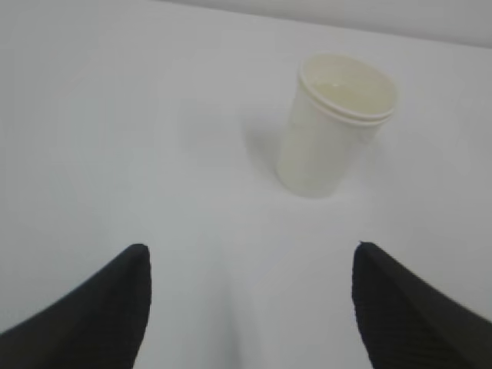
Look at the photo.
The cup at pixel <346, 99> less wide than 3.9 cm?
No
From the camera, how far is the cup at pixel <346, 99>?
26.6 cm
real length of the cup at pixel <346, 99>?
10.2 cm
